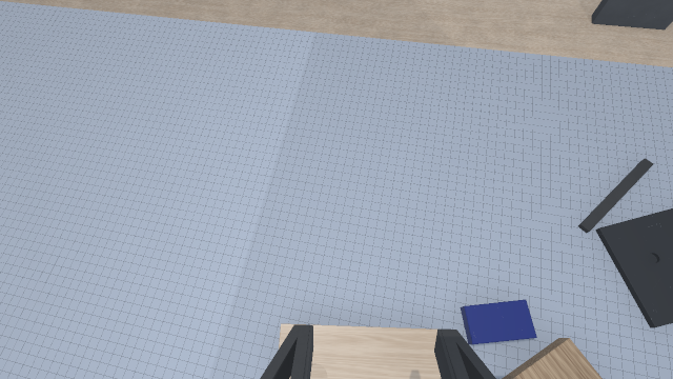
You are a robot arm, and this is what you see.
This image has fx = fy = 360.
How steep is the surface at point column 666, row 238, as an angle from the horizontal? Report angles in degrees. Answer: approx. 0 deg
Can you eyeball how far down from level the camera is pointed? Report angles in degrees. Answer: approx. 67 deg
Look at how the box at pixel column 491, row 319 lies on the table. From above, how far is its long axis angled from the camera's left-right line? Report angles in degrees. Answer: approx. 6 deg
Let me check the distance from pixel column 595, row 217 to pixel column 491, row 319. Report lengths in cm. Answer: approx. 18.2 centimeters
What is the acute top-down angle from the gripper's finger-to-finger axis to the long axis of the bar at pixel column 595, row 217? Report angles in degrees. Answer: approx. 42 deg
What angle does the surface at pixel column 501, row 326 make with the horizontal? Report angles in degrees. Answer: approx. 0 deg
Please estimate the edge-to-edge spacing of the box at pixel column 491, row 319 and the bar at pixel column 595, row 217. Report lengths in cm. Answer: approx. 11.9 centimeters
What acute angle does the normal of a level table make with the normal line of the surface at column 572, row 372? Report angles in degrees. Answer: approx. 0 deg
